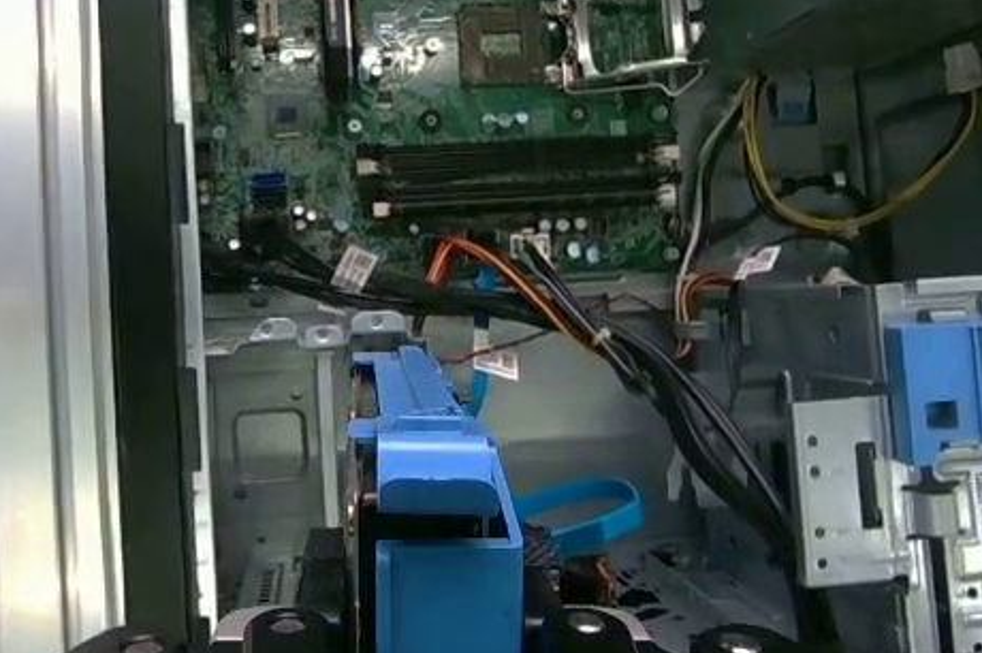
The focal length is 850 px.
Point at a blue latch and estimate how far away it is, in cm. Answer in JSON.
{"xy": [965, 380], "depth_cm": 27.3}
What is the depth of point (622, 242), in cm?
42.8
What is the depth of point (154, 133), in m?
0.260
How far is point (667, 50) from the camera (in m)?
0.421
